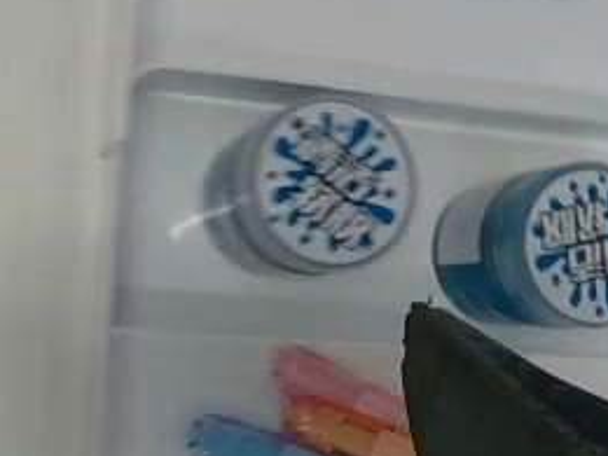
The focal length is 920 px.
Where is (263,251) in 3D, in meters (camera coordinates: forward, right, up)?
(0.341, -0.016, -0.009)

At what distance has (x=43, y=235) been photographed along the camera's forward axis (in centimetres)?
36.5

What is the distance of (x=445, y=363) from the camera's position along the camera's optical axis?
12.7 centimetres

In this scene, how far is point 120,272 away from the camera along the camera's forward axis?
37.0 centimetres

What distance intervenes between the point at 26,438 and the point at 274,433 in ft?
0.329

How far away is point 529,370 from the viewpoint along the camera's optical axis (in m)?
0.110

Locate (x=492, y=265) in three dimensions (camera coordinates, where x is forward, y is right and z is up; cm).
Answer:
(37.1, 7.2, -1.5)

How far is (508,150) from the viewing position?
1.437ft

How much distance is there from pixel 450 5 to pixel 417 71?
0.121 feet

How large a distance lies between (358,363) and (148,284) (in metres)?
0.097

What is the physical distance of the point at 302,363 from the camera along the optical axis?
0.385 metres

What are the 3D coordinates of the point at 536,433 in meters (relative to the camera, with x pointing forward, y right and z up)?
(0.095, 0.023, -0.020)

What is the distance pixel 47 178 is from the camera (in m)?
0.368

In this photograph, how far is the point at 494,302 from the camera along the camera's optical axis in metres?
0.386

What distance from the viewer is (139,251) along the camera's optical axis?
0.375 meters
